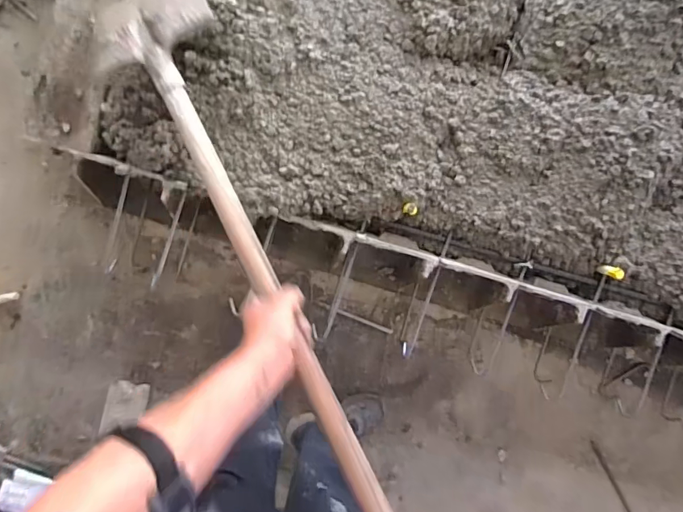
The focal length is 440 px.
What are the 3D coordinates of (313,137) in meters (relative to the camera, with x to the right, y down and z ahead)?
(-0.060, -0.261, 0.918)

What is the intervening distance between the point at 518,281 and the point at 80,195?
43.42 inches

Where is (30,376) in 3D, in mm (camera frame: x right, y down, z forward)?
(-836, 314, 1231)

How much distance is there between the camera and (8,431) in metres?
1.251

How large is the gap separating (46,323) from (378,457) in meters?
0.970

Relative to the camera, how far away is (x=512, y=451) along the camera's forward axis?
1353 millimetres

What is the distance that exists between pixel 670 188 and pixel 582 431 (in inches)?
29.96

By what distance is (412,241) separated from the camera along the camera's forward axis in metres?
1.047

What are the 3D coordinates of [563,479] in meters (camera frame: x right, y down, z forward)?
(0.672, 0.663, 1.382)

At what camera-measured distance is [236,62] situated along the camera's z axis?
2.786ft

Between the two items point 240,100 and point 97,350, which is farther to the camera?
point 97,350

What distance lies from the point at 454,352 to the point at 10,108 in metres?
1.315

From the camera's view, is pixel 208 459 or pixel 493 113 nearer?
pixel 208 459

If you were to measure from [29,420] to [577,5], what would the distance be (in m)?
1.725

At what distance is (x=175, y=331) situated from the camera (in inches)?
47.46

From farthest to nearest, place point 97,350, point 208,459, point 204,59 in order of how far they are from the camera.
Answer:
point 97,350, point 204,59, point 208,459

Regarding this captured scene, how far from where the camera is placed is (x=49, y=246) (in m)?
1.144

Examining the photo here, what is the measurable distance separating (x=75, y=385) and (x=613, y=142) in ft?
4.870

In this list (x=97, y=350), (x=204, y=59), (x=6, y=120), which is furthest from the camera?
(x=97, y=350)

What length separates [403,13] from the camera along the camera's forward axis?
0.880m

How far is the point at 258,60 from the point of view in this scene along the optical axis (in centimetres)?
86.0

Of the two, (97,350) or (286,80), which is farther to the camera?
(97,350)

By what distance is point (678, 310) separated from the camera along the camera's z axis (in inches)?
42.04
